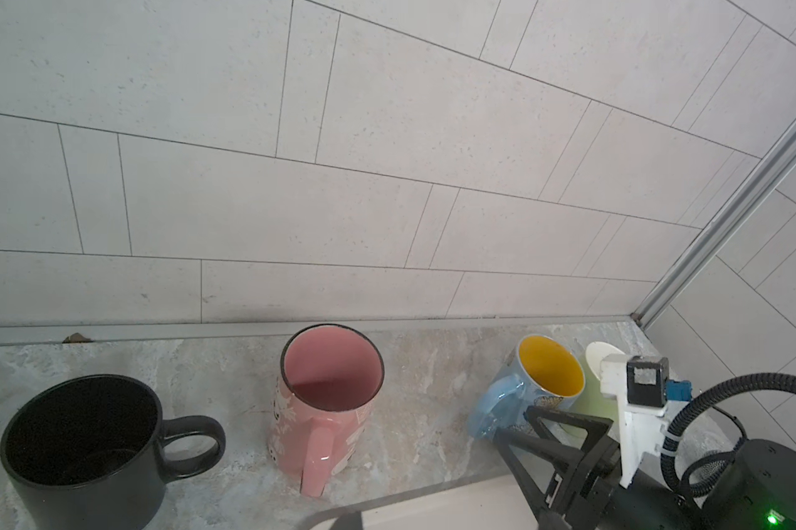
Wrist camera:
[request] Would cropping away the left half of the photo leave the black mug @ (56,455) in it?
[reply] No
[request] Looking from the bottom of the picture upward, is the black mug @ (56,455) seen earlier than the pink mug @ (332,364)?
[reply] Yes
[request] After a left-right flip of the image, is the pink mug @ (332,364) to the left or right of the black mug @ (56,455)?
[reply] Left
